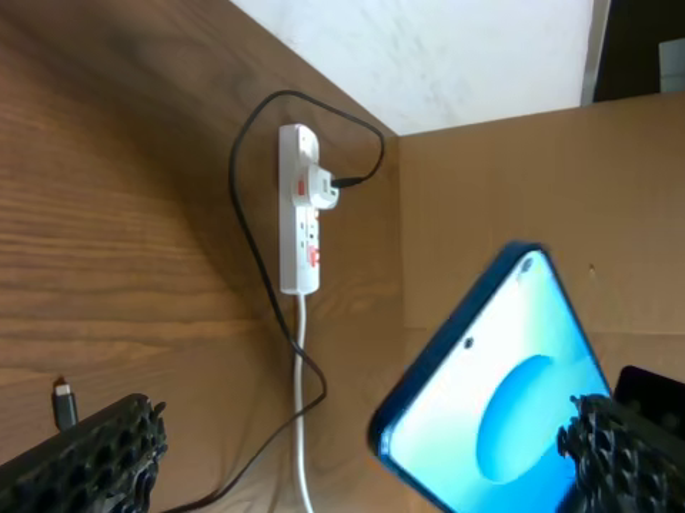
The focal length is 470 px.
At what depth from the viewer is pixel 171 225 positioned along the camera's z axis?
40.7 cm

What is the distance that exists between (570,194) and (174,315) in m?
0.712

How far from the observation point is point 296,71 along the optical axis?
61.4 centimetres

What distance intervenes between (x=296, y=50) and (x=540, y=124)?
493mm

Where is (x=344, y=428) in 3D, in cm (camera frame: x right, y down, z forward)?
(0.4, 26.1, 70.4)

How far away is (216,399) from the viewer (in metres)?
0.449

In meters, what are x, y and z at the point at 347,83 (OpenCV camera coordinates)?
(0.008, -0.266, 0.711)

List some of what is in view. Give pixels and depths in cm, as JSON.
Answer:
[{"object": "socket", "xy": [298, 214], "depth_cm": 55.4}, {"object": "phone", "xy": [494, 378], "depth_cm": 13.2}]

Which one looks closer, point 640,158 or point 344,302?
point 344,302

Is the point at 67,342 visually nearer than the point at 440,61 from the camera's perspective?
Yes

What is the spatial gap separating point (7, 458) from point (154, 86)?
0.291 m

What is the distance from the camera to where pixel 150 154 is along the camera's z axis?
389 millimetres

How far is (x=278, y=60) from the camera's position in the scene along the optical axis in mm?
575

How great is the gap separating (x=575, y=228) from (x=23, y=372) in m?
0.817

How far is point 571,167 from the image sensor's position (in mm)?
819

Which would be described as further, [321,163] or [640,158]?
[640,158]

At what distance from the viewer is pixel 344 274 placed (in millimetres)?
724

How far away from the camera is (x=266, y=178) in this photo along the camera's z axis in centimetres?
54.2
